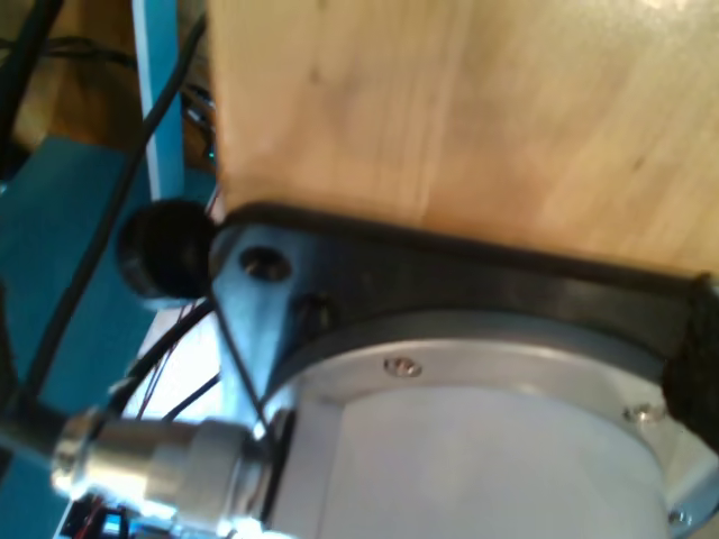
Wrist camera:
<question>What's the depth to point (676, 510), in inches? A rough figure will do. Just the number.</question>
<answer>7</answer>
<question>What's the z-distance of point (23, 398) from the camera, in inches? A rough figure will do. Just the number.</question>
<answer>7</answer>
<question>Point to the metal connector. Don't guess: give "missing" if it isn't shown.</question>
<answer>(147, 465)</answer>
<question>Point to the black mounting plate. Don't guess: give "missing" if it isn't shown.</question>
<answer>(449, 271)</answer>
